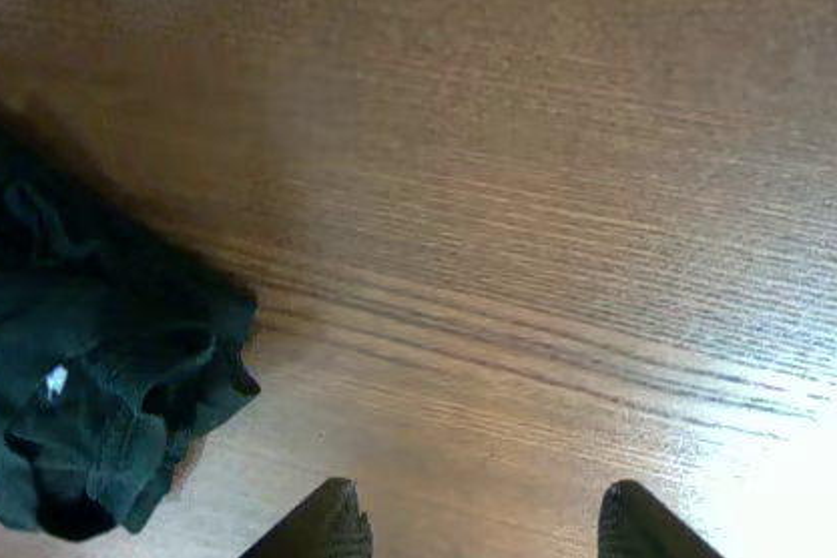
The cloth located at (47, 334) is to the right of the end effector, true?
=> no
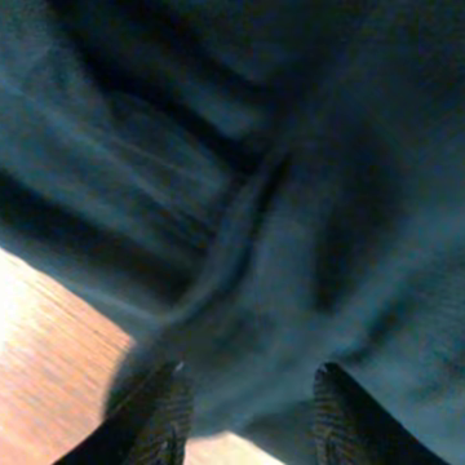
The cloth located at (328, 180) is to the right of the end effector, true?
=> yes
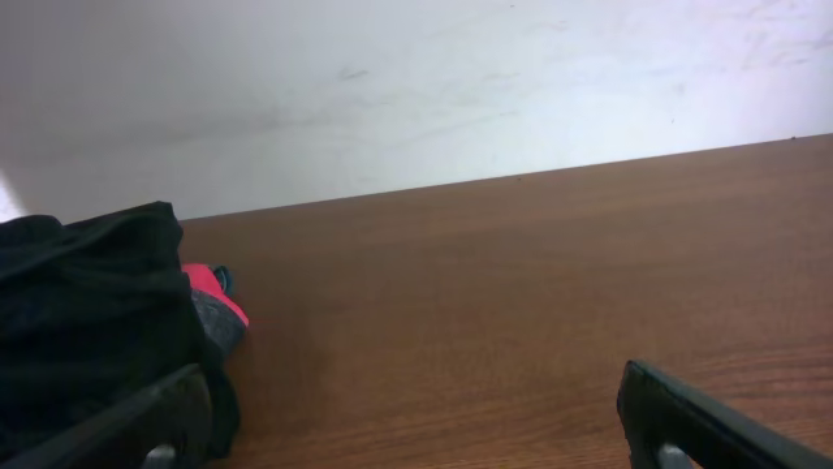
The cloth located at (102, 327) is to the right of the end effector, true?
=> no
